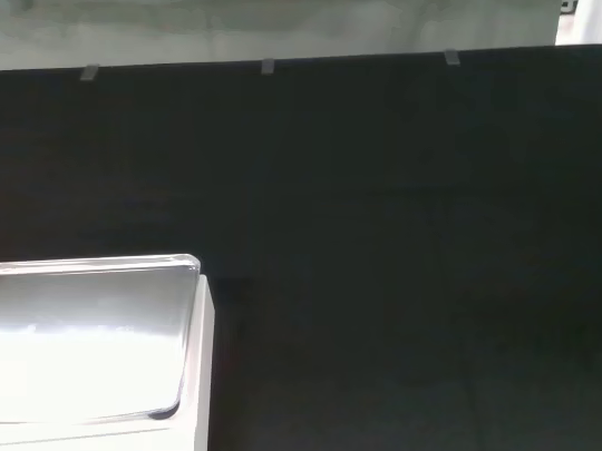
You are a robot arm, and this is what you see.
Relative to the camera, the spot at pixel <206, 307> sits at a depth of 582 millimeters.
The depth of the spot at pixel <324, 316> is 633 millimeters.
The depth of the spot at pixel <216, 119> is 904 millimeters.
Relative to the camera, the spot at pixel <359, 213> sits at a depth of 745 millimeters.
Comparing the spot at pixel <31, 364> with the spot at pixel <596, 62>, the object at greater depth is the spot at pixel <596, 62>.
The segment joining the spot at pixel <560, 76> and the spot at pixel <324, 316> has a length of 551 millimeters.
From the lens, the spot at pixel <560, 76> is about 953 millimeters away.
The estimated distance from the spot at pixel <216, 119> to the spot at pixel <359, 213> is 268 millimeters.
